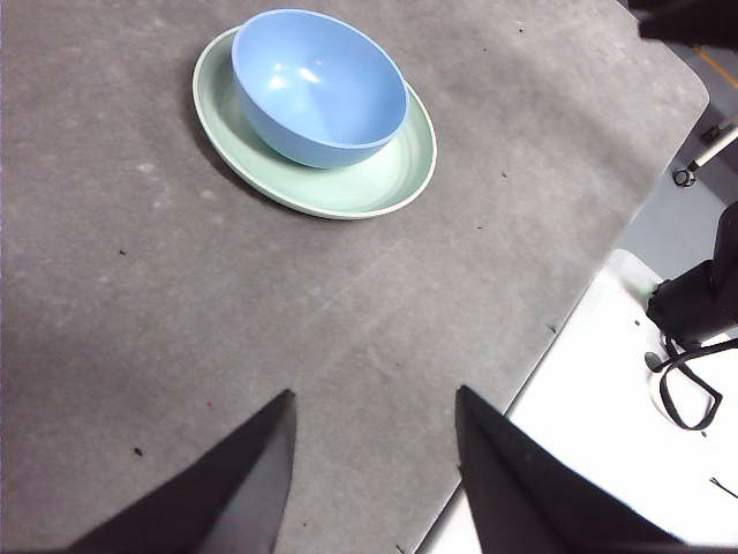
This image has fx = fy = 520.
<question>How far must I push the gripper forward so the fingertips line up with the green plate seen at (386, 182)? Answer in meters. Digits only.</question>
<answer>0.334</answer>
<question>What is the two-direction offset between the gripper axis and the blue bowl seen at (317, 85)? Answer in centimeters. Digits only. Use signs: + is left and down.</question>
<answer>(5.2, -6.7)</answer>
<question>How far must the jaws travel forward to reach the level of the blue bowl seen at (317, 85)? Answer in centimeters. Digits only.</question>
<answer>37.3</answer>
